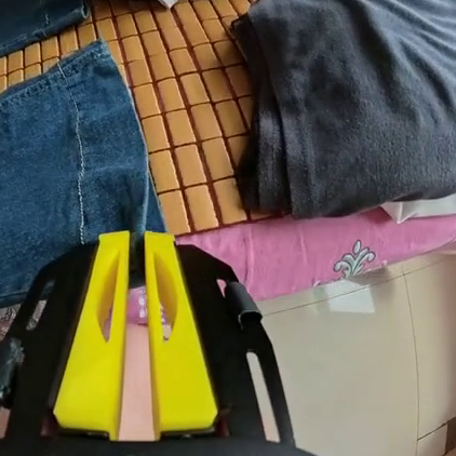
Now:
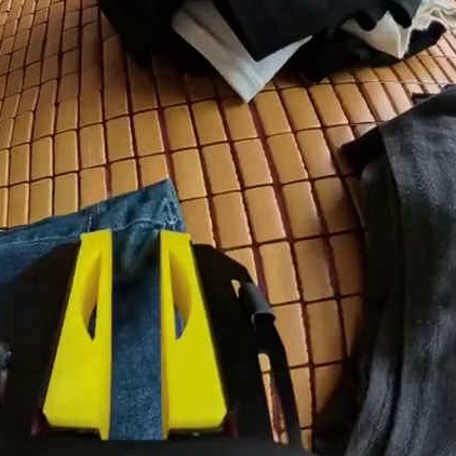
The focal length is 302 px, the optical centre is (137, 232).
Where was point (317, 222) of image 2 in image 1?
[216, 61]
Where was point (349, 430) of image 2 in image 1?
[258, 158]
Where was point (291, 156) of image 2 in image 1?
[198, 32]
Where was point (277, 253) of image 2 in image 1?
[191, 78]
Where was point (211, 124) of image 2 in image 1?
[147, 23]
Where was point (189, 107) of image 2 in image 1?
[132, 15]
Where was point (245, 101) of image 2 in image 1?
[168, 7]
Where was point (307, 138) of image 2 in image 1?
[210, 24]
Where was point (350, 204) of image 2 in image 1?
[238, 51]
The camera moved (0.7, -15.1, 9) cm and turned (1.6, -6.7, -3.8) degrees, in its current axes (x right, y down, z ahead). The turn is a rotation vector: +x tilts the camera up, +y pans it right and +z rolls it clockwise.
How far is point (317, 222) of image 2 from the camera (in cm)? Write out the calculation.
Match in image 1: (216, 61)
Lens distortion: too large to triangulate
Depth ~ 17.4 cm
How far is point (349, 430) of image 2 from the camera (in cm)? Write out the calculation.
Match in image 1: (258, 158)
Lens distortion: too large to triangulate
Depth ~ 11.9 cm
